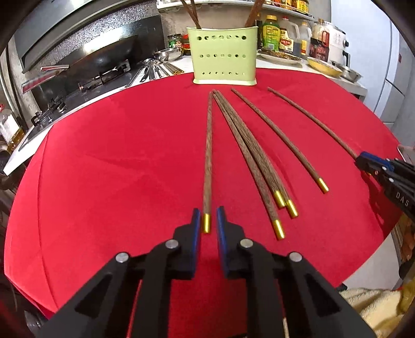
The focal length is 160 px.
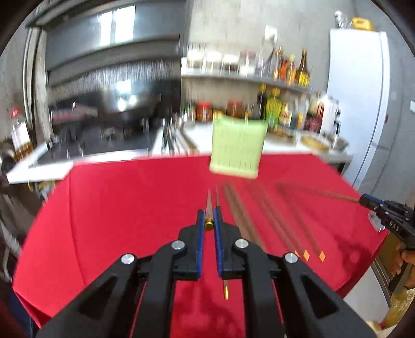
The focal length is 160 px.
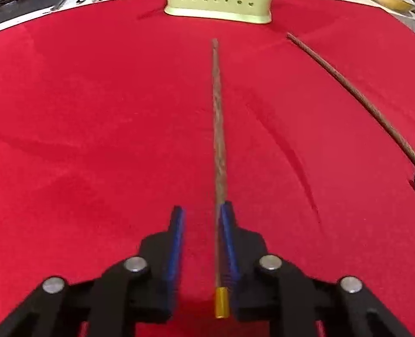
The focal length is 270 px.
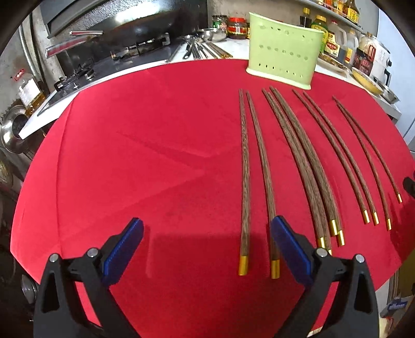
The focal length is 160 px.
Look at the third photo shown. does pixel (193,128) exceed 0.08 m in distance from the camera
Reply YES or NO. YES
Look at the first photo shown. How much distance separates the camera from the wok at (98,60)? 0.333 m
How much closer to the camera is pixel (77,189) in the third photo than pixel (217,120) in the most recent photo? 0.043 m
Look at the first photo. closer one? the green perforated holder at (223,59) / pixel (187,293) Pixel (187,293)
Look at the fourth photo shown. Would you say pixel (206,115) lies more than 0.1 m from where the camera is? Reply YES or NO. YES
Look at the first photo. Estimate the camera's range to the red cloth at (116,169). 0.175 m
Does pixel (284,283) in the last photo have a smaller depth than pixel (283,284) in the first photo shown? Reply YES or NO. NO
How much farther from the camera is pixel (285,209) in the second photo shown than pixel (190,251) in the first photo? 0.255 m
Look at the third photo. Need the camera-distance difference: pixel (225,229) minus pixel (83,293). 0.033 m
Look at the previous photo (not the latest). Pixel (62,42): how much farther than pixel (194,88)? 0.048 m
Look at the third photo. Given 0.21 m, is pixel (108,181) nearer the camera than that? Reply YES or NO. YES
